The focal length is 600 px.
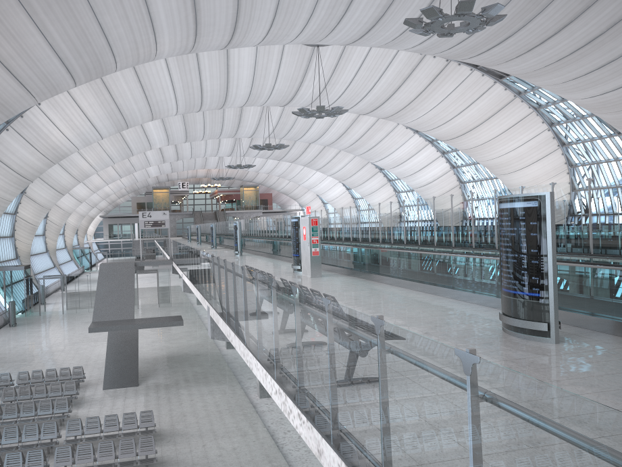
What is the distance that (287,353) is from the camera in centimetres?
557

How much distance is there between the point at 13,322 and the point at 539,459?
4698 centimetres

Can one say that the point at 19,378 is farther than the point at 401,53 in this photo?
No

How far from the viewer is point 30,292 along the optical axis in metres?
48.1

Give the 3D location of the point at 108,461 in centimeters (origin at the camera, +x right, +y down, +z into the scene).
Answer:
(-581, 653, 1719)

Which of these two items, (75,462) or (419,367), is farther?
(75,462)

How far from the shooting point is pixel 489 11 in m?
22.3

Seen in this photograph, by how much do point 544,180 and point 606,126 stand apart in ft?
30.0

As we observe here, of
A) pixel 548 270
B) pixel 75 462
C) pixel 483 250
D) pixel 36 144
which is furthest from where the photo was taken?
pixel 36 144

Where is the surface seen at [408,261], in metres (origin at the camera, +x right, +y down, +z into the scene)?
(2.29, 0.67, 14.16)

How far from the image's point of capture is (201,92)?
44.9m

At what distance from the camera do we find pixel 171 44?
29.6 meters

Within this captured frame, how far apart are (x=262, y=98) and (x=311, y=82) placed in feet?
14.9

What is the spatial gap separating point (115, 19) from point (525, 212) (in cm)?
2283

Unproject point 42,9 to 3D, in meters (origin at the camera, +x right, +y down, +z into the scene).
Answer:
(-10.53, -8.80, 23.34)

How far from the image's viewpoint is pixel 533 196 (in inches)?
298

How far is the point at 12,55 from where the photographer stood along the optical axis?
24.5m

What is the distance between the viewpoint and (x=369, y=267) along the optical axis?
1663 cm

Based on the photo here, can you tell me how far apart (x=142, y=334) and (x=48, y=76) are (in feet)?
57.4

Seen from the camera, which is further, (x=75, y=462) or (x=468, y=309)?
(x=75, y=462)

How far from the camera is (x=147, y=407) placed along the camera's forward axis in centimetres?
2221

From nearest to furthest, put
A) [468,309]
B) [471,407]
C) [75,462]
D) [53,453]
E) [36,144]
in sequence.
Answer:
[471,407]
[468,309]
[75,462]
[53,453]
[36,144]

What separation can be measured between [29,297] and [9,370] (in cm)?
2049
